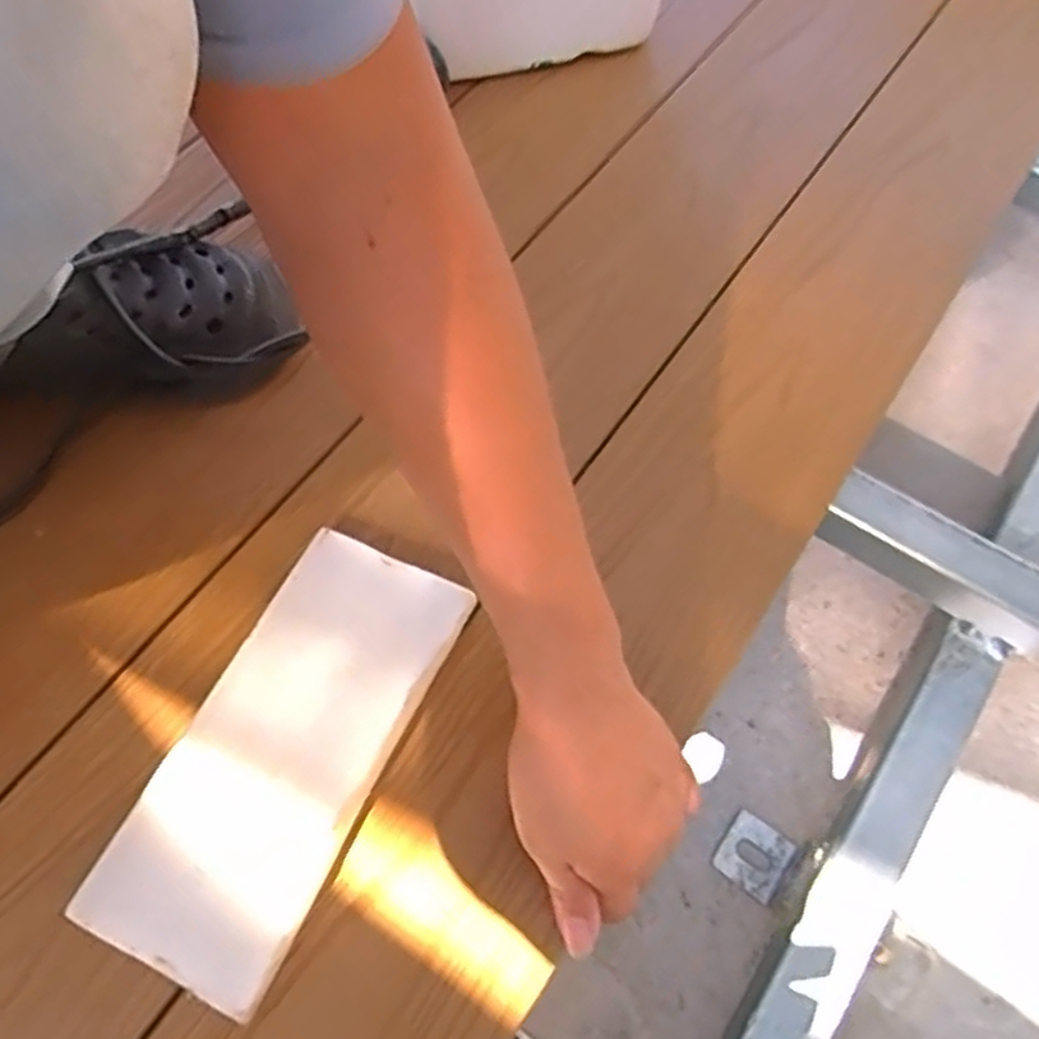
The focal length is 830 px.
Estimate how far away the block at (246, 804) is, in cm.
44.1
